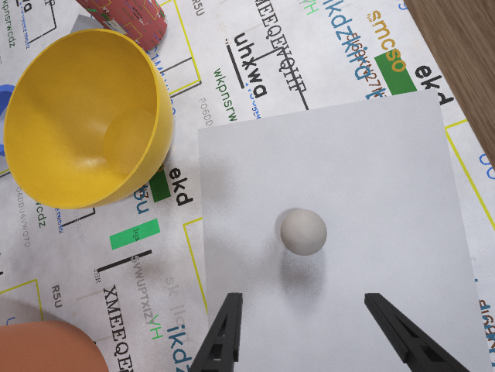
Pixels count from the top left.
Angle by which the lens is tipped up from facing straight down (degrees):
16
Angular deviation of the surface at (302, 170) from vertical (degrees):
90
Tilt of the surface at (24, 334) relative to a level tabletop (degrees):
80
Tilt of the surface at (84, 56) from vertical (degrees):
16
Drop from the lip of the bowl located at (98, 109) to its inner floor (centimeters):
8.4
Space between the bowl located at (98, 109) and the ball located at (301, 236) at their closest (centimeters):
13.0
